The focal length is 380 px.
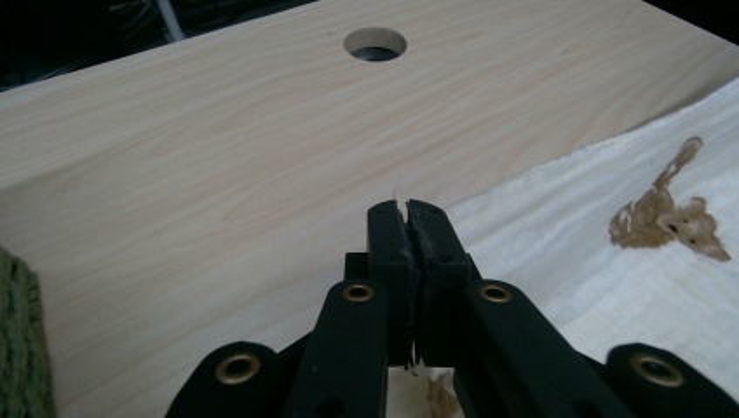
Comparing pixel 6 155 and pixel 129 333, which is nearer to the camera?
pixel 129 333

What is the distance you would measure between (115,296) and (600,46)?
37.4cm

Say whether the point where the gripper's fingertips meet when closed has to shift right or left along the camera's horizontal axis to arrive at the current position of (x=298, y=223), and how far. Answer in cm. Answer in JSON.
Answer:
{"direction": "left", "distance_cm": 4.7}

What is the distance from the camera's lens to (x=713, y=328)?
0.17 meters

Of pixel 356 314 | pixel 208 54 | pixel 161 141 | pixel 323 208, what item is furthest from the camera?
pixel 208 54

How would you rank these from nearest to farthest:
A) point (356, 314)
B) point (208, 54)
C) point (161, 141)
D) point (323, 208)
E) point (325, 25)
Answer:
point (356, 314) → point (323, 208) → point (161, 141) → point (208, 54) → point (325, 25)

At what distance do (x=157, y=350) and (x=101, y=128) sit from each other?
0.16 metres

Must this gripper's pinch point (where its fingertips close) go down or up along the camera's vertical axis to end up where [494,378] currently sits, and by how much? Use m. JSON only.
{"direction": "down", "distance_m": 0.019}

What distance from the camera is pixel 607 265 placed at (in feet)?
0.62

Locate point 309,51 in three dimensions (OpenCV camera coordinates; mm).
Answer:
(-47, -122, 291)

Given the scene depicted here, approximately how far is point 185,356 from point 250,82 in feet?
0.61

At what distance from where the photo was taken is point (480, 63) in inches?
11.28

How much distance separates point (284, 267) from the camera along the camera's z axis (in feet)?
0.61

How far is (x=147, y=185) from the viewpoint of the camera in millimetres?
214

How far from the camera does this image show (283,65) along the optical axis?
11.03 inches

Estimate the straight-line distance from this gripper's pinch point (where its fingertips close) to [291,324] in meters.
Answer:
0.09

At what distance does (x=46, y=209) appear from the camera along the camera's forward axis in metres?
0.20

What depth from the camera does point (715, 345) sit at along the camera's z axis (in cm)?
16.7

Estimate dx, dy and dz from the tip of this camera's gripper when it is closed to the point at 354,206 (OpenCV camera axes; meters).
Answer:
(-0.018, -0.009, 0.095)

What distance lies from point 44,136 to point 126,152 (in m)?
0.06

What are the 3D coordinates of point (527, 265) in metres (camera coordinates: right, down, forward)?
(0.075, 0.027, 0.179)

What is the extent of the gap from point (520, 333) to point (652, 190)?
0.20 meters

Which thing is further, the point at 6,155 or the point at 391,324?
the point at 6,155

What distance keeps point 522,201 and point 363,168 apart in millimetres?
90

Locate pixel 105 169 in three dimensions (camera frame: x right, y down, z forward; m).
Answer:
(-0.155, -0.023, 0.220)

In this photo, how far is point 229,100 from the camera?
0.26 meters

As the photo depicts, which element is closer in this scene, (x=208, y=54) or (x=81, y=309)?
(x=81, y=309)
